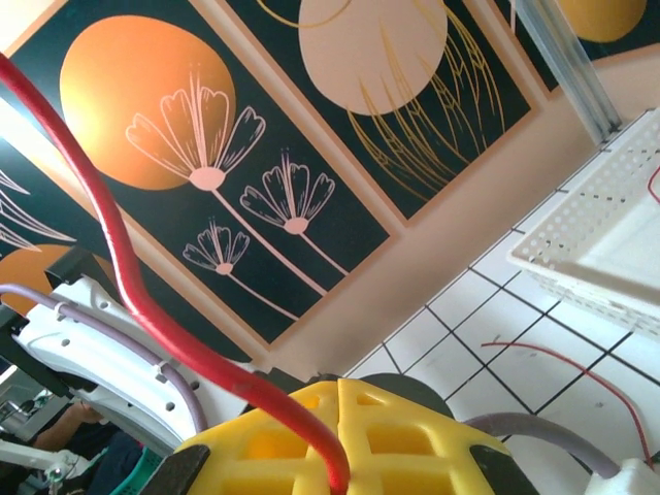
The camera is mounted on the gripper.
What is the depth value of the surface at [391, 268]?
Answer: 0.775 m.
What is the depth value of the surface at [198, 189]?
Answer: 0.685 m.
What is the depth value of the surface at [341, 430]?
Answer: 0.068 m.
What is the depth value of the surface at [279, 189]?
Answer: 0.708 m.
What is the depth value of the surface at [242, 336]?
Answer: 0.761 m.
What is the depth value of the surface at [393, 249]?
Answer: 0.767 m.
From this vantage point, how far off is the surface at [410, 240]?
Answer: 0.768 m.
